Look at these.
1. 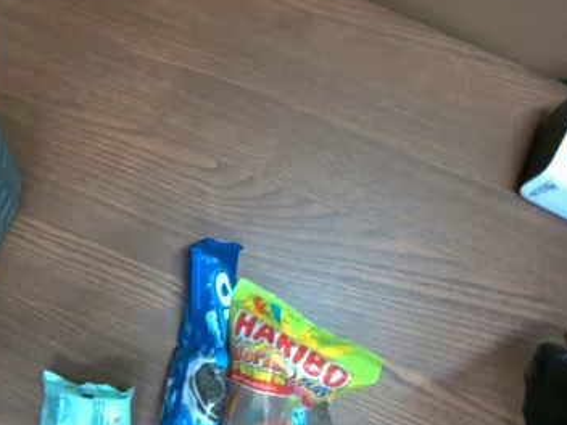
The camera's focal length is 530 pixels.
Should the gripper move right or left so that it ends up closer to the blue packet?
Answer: Left
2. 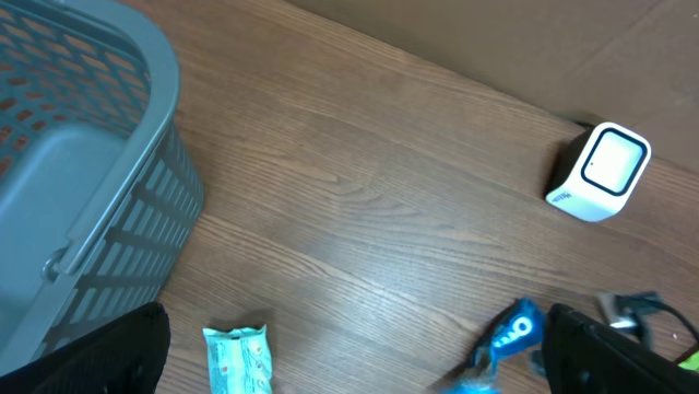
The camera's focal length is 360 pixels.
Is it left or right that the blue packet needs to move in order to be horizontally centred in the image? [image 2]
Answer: Left
